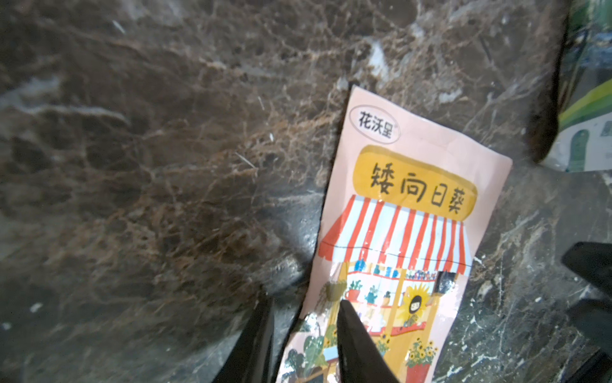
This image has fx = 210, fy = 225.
### To point directly at the outer pink packet, which way does the arm need to shift in the wrist camera view, upward or downward?
up

### What lateral offset do the fingertips have to make up to be aligned with the outer pink packet in inches?
right: 2.3 in

